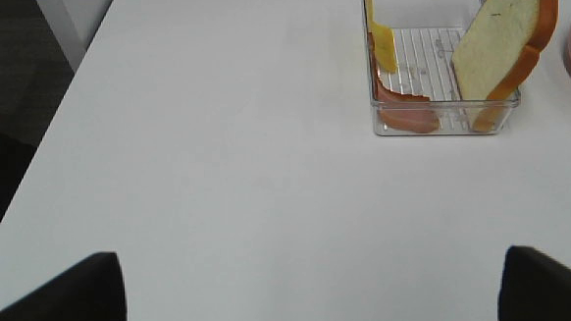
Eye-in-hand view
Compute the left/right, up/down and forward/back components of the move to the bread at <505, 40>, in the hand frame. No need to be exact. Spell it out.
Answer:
Right by eighteen centimetres, up by one centimetre, forward by thirty-three centimetres
